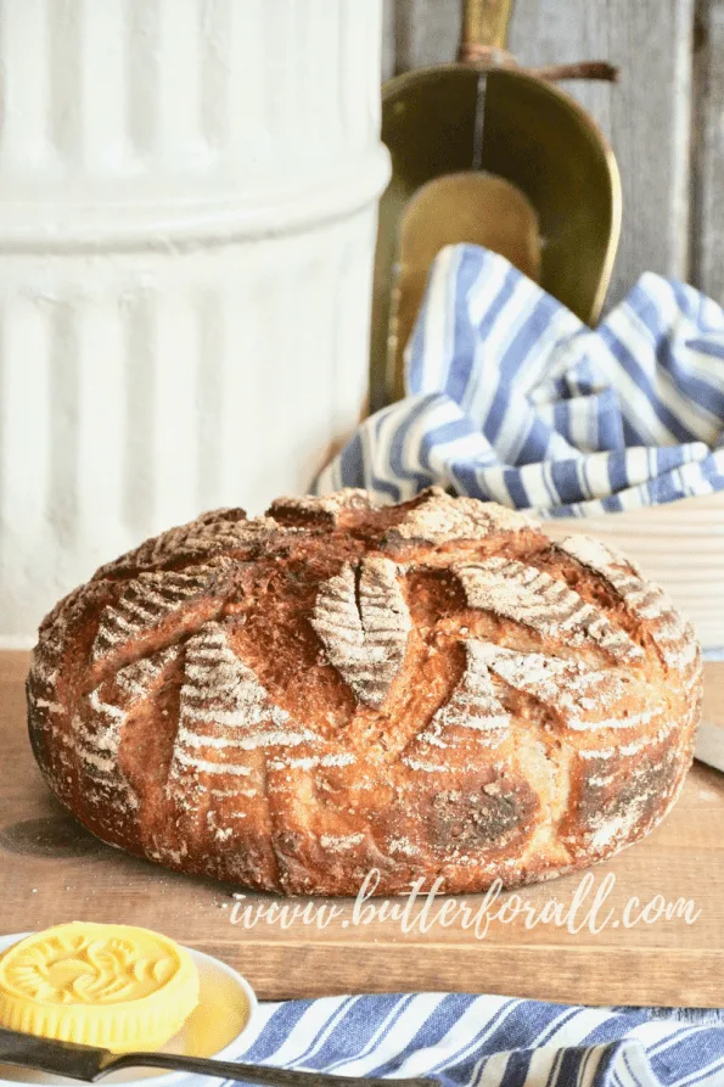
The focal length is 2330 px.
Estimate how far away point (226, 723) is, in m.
0.814
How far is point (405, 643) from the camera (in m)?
0.830
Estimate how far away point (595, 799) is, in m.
0.827
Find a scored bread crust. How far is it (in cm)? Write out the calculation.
Position in the image: (369, 698)
Edge pixels: (28, 698), (700, 698)
Apparent size = 700 − 28 = 672 px
Physical size ≈ 24.0 cm
Depth = focal length × physical size ÷ apparent size = 2330 × 24.0 ÷ 672 = 83.2 cm
